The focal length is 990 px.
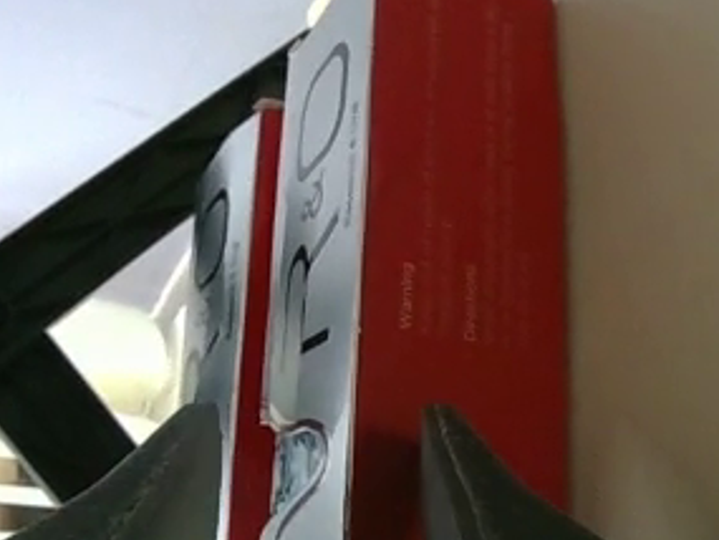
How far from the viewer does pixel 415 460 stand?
15.3cm

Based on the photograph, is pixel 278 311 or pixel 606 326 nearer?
pixel 606 326

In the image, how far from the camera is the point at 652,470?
145 mm

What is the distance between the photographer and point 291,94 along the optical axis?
0.207 metres

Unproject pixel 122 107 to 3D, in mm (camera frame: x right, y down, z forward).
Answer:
(-111, -76, 466)

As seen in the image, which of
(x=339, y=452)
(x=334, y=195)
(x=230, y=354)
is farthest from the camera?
(x=230, y=354)

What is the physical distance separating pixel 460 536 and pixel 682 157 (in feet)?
0.262

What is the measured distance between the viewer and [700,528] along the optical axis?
0.442 feet

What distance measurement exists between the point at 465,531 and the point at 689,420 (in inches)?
2.28

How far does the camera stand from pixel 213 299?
231 mm

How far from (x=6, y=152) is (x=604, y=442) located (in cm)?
41.3

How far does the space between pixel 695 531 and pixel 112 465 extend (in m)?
0.172

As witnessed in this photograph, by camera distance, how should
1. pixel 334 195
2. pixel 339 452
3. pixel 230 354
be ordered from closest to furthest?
pixel 339 452, pixel 334 195, pixel 230 354

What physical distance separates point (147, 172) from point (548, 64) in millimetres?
140

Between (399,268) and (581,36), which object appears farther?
(581,36)

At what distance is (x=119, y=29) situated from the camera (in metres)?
0.415

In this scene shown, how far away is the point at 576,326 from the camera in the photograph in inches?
6.66

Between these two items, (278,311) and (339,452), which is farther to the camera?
(278,311)

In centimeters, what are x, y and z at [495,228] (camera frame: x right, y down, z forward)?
(2.4, -0.7, 17.2)

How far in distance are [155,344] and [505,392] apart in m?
0.409

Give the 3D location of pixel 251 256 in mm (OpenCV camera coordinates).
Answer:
(-23, -3, 212)

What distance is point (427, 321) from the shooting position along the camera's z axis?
0.162 metres

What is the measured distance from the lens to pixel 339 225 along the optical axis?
171 mm
